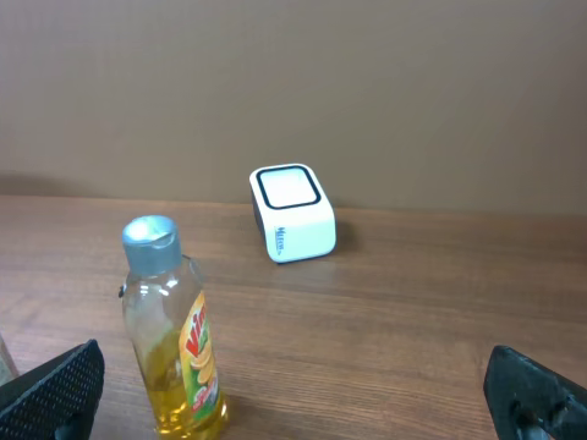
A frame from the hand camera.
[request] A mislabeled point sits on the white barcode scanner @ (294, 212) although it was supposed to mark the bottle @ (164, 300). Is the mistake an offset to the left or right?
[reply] Right.
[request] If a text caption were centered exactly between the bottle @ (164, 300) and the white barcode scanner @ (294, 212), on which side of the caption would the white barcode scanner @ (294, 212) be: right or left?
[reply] Right.
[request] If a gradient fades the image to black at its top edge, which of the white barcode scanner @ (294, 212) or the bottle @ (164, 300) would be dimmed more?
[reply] The white barcode scanner.
